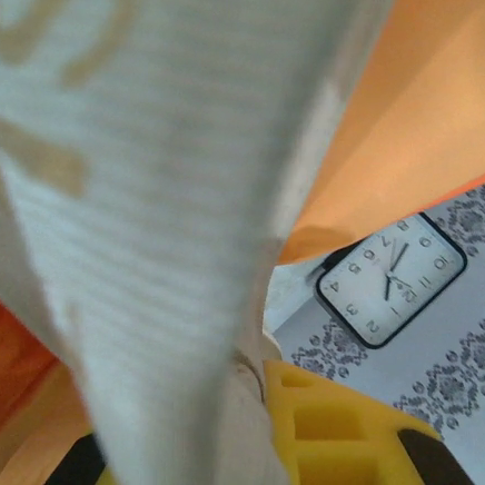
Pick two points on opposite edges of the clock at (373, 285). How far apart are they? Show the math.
Real span ≈ 14.1 cm
Endpoints: (340, 317), (435, 227)
Apparent span = sqrt((435 - 340)^2 + (317 - 227)^2) = 131 px
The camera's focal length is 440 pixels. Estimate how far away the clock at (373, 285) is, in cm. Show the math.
Depth = focal length * real span / apparent span = 440 * 14.1 / 131 = 47.4 cm
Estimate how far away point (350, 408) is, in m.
0.071
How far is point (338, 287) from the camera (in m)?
0.458
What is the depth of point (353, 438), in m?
0.068
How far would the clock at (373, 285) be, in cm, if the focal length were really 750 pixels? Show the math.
Depth = focal length * real span / apparent span = 750 * 14.1 / 131 = 80.7 cm
